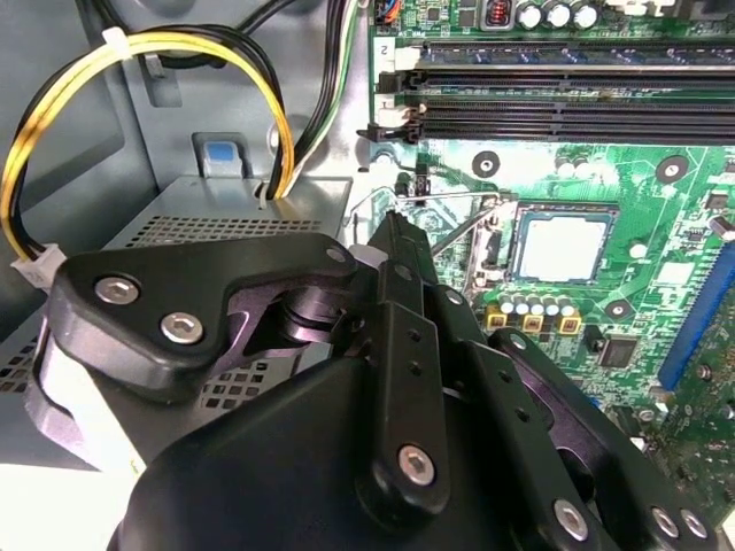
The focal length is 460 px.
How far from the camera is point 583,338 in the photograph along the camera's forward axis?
0.240 metres

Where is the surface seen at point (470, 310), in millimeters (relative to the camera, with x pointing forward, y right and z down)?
(128, 29, 11)

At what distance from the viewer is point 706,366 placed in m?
0.211

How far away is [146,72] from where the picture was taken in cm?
19.4

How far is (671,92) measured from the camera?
0.167 metres

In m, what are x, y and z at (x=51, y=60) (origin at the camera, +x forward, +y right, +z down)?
(0.159, -0.111, -0.075)

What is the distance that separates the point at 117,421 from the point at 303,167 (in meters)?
0.160

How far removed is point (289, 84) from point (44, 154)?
0.095 metres

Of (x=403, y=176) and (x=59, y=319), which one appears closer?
(x=59, y=319)

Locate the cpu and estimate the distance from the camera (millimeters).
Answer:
(562, 248), 205 millimeters

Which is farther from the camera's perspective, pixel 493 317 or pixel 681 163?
pixel 493 317

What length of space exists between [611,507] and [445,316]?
5.4 cm

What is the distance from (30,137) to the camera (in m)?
0.123

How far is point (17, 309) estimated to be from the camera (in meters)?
0.147

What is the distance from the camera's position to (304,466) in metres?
0.064

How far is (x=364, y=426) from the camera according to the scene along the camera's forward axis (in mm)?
72

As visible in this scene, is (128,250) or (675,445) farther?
(675,445)

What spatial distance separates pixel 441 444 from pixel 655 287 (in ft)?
0.645
